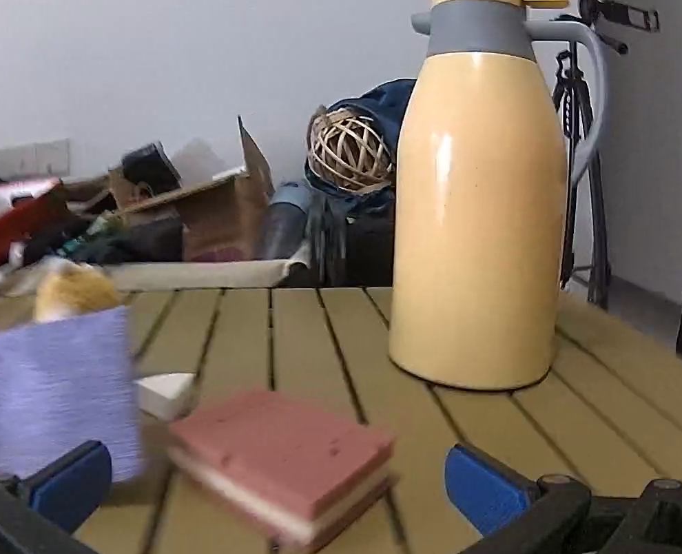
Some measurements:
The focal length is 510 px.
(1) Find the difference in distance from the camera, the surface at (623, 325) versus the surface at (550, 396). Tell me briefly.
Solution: I'd say 167 mm.
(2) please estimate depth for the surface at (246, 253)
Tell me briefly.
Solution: 797 mm or so.
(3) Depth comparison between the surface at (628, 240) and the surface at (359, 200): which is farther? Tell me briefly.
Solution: It would be the surface at (628, 240).
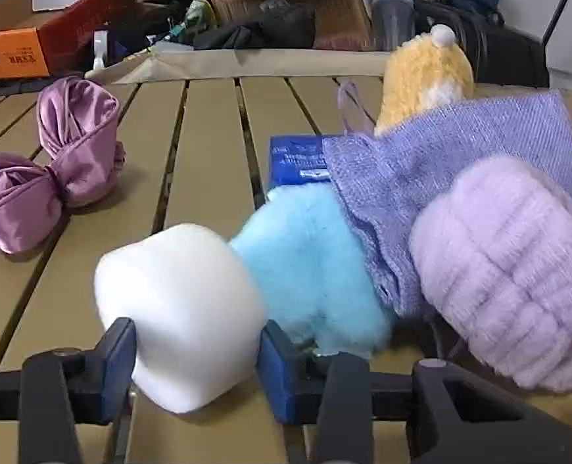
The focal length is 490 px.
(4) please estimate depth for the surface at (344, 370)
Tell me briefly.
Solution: 99 mm or so.
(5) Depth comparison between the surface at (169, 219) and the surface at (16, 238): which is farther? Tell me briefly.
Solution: It would be the surface at (169, 219).
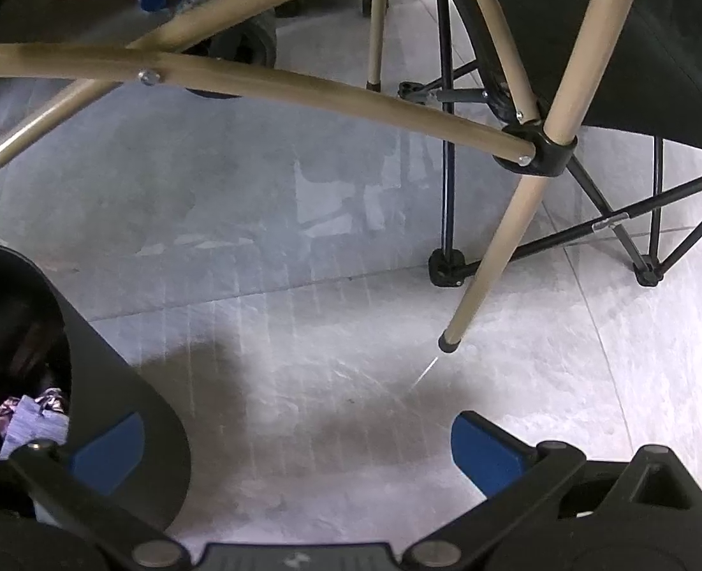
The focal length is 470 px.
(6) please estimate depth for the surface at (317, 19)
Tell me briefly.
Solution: 816 mm or so.
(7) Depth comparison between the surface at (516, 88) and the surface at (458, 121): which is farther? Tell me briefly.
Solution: It would be the surface at (516, 88).
